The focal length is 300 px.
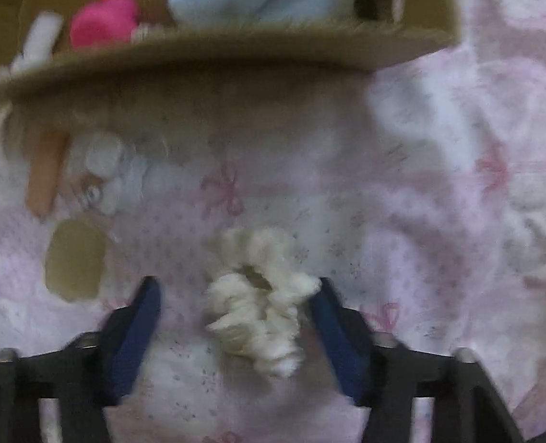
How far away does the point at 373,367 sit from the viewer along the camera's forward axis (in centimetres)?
7.5

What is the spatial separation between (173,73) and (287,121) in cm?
6.4

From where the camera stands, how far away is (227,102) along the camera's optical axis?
125 mm

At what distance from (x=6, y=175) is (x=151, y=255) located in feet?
0.439

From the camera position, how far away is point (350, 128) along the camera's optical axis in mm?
117

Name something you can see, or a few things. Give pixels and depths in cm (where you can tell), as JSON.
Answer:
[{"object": "cream scrunchie", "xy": [260, 300], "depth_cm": 11.0}, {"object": "cardboard box", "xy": [191, 56]}, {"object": "bed", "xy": [479, 173], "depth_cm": 10.2}]

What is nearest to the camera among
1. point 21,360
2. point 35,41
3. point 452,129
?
point 21,360

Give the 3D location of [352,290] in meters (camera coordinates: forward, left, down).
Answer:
(0.116, -0.033, 0.028)

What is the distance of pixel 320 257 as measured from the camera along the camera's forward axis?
12.0cm

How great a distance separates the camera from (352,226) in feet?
0.383

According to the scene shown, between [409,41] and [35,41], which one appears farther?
[35,41]

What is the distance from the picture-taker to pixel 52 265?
0.138 meters

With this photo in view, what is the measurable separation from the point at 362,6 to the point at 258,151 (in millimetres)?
94

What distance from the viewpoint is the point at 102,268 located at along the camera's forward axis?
0.438 ft

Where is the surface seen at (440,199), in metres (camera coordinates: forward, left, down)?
(0.105, -0.067, -0.008)

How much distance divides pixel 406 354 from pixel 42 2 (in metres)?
0.308

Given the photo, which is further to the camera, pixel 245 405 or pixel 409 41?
pixel 245 405

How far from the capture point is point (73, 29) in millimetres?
106
